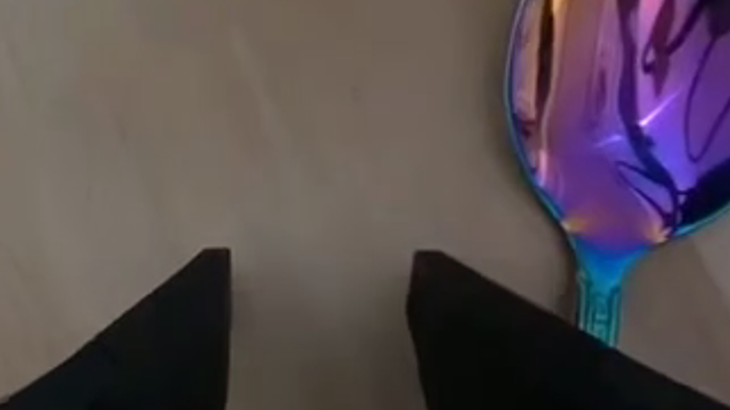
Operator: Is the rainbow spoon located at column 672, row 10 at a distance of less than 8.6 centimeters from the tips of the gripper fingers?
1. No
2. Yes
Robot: 2.
